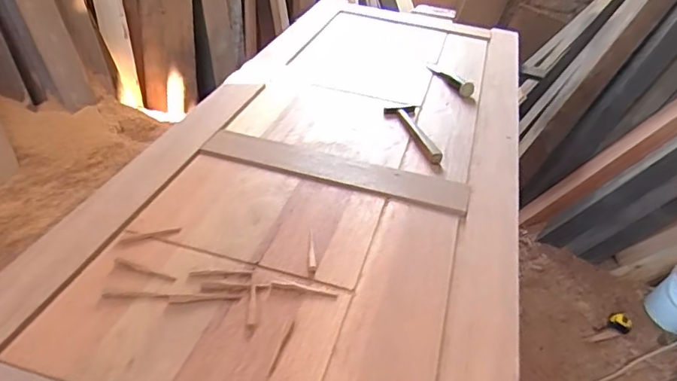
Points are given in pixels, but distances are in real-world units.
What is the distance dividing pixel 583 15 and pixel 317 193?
5.998 ft

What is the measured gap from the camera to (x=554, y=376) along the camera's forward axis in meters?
1.592

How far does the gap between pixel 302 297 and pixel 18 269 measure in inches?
17.96

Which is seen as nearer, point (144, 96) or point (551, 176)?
point (144, 96)

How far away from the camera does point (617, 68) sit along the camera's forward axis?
1877 millimetres

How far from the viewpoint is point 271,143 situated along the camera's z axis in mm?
1242

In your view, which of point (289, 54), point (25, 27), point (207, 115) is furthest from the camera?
point (289, 54)

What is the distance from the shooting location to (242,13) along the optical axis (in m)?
2.096

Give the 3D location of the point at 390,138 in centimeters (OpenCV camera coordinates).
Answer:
(13.2, -13.4, 133.2)

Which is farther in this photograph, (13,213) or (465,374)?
(13,213)

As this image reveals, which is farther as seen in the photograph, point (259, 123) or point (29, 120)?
point (259, 123)

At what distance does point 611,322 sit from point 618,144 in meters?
0.631

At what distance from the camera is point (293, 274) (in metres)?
0.900

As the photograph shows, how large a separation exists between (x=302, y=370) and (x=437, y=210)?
1.600ft

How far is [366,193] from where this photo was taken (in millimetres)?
1116

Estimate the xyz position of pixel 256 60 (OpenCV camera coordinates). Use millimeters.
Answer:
(-253, -399, 1602)

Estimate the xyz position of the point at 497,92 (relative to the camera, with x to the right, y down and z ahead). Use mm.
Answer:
(492, -303, 1610)

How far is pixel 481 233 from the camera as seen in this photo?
1020mm

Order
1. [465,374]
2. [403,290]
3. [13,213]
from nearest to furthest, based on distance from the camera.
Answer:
[465,374], [403,290], [13,213]

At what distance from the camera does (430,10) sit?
2386 millimetres

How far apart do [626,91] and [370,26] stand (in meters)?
0.955

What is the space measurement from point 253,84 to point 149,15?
0.344 metres

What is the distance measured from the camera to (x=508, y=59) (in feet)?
6.044
